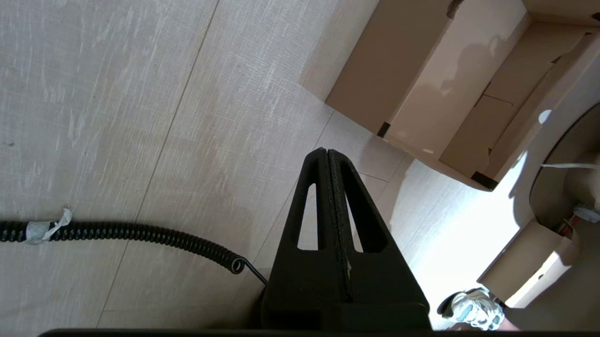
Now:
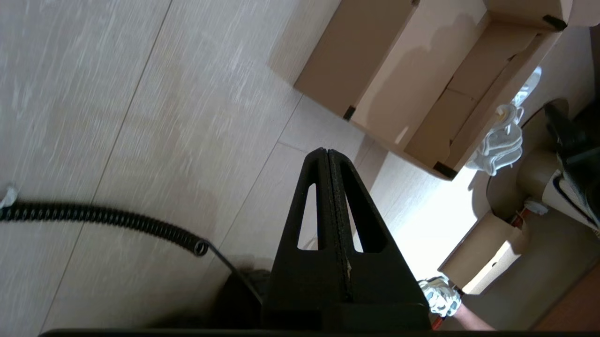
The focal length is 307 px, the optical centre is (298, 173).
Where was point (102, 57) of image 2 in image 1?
[145, 85]
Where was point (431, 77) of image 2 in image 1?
[466, 84]
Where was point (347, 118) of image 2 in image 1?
[381, 135]
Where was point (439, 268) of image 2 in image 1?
[479, 280]
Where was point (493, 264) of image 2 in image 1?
[539, 276]
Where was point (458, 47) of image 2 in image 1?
[495, 52]
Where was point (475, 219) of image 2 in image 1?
[517, 228]
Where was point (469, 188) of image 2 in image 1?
[510, 195]
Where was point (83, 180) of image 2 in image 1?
[128, 200]
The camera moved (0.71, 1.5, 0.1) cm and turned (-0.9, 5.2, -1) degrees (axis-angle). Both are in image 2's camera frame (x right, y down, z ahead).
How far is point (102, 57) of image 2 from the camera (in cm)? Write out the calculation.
Same point in image 1: (145, 85)
Lens distortion: small
Corrected for the turn = (145, 85) rotated by (0.9, -5.2, 1) degrees = (109, 72)
Disparity in y = 72 - 57 = 15 px
Pixels from centre = 72 - 173 = -101 px
Depth = (focal length * move down - pixels from centre * move ahead) / disparity = (307 * 1.5 - (-101) * 0.1) / 15 = (460.5 - (-10.1)) / 15 = 470.6 / 15 = 31.4 cm
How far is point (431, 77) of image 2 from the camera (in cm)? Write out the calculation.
Same point in image 1: (466, 84)
Lens distortion: small
Corrected for the turn = (466, 84) rotated by (0.9, -5.2, 1) degrees = (434, 85)
Disparity in y = 85 - 77 = 8 px, too small to triangulate
Depth by eye ≈ 56.0 cm
